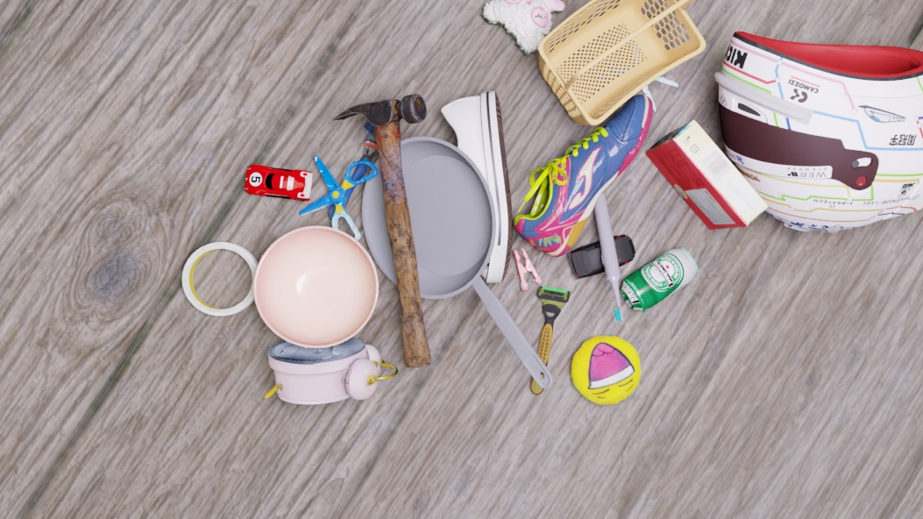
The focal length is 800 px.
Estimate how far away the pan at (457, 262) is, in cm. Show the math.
Opposite edges: (457, 148), (538, 386)
Physical size across the line of sight: about 30.8 cm
Size in the image = sqrt((538 - 457)^2 + (386 - 148)^2) = 251 px
Depth = focal length * physical size / size in the image = 800 * 30.8 / 251 = 98.2 cm
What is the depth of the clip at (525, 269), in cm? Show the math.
Opposite edges: (513, 249), (527, 290)
Physical size across the line of sight: about 5.7 cm
Size in the image = sqrt((527 - 513)^2 + (290 - 249)^2) = 43 px
Depth = focal length * physical size / size in the image = 800 * 5.7 / 43 = 106.0 cm
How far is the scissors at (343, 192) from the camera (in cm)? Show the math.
Opposite edges: (373, 162), (354, 237)
Physical size across the line of sight: about 9.9 cm
Size in the image = sqrt((373 - 354)^2 + (237 - 162)^2) = 77 px
Depth = focal length * physical size / size in the image = 800 * 9.9 / 77 = 102.9 cm
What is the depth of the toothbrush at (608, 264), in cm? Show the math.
Opposite edges: (598, 194), (620, 320)
Physical size across the line of sight: about 16.7 cm
Size in the image = sqrt((620 - 598)^2 + (320 - 194)^2) = 128 px
Depth = focal length * physical size / size in the image = 800 * 16.7 / 128 = 104.4 cm
